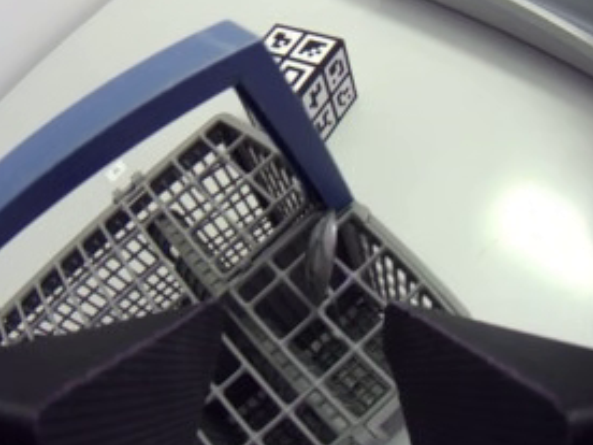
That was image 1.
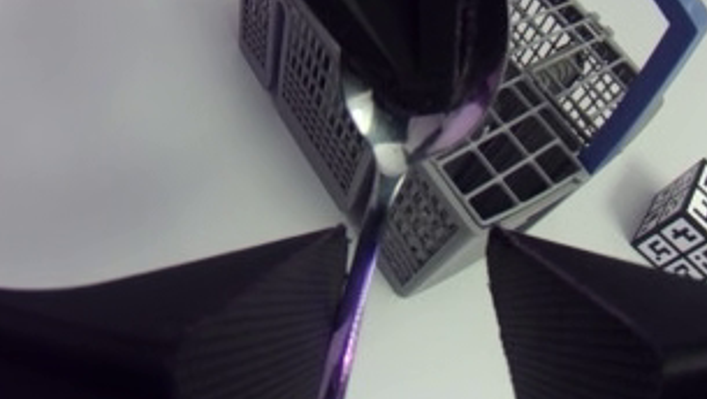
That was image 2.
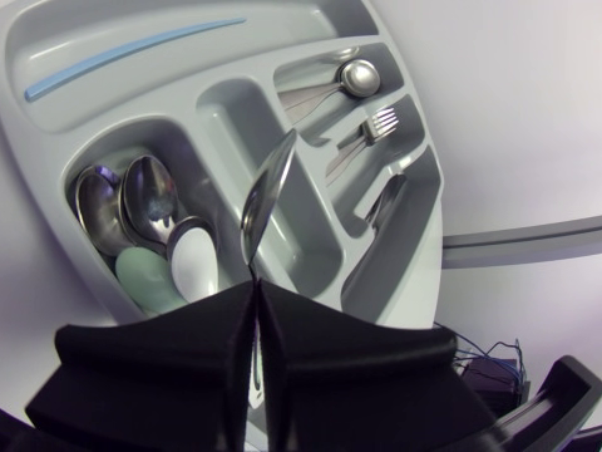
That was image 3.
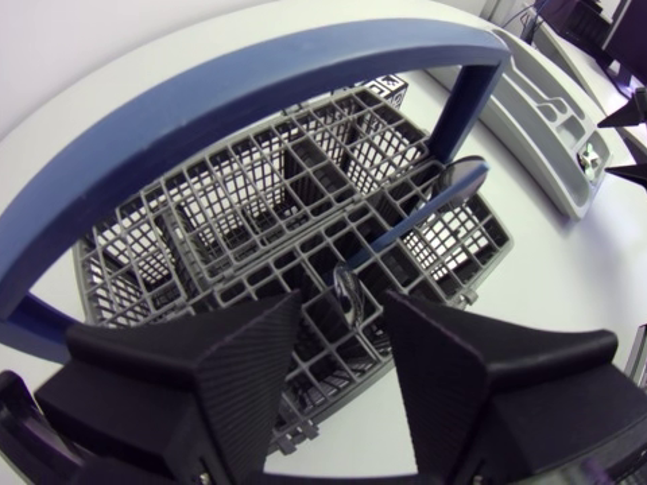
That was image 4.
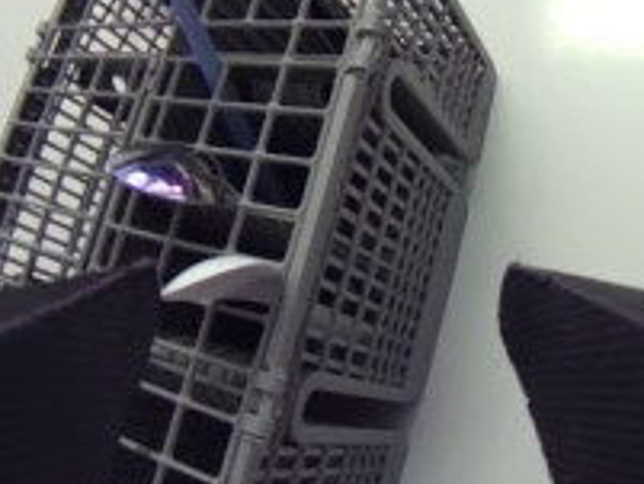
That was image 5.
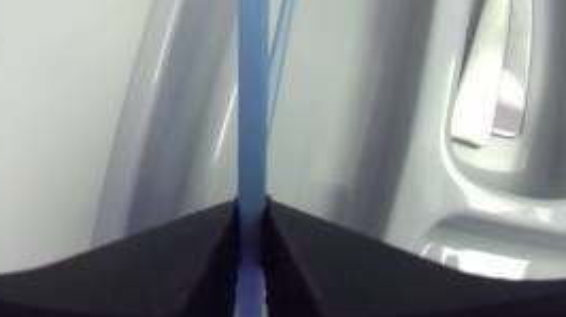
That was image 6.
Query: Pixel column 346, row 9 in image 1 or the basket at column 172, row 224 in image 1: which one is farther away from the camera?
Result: pixel column 346, row 9 in image 1
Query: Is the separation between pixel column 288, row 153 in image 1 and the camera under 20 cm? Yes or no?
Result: Yes.
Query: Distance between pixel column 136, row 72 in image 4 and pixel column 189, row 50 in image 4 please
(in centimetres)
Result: 9.0
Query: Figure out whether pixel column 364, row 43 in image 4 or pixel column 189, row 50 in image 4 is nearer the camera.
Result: pixel column 364, row 43 in image 4
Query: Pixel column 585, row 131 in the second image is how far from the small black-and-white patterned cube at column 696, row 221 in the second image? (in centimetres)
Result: 14.1
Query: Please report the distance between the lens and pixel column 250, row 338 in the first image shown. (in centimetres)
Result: 16.7
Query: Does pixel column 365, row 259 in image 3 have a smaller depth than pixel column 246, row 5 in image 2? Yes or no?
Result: Yes.
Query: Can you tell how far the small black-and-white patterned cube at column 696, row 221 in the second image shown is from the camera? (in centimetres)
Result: 29.2
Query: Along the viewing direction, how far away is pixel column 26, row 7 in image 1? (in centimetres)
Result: 48.9
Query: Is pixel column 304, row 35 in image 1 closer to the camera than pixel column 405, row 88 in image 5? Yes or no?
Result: No.
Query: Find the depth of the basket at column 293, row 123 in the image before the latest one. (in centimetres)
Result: 20.2
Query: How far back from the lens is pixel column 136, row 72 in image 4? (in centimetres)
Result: 34.8
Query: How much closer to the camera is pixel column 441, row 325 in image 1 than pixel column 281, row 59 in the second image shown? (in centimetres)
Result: 21.2
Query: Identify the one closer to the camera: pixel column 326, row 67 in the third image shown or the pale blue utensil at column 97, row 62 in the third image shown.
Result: pale blue utensil at column 97, row 62 in the third image shown
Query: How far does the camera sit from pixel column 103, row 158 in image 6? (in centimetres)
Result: 18.8
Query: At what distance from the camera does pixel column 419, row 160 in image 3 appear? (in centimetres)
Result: 33.8
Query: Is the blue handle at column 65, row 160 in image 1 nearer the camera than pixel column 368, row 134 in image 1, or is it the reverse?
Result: blue handle at column 65, row 160 in image 1
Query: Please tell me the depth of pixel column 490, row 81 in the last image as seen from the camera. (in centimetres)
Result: 16.8
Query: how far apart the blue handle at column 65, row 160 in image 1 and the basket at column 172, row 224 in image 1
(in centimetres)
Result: 10.8
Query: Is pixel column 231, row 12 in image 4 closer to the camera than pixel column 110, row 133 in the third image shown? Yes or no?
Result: No.
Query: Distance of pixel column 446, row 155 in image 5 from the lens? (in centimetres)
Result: 27.9
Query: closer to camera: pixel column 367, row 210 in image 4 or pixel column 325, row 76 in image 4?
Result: pixel column 325, row 76 in image 4
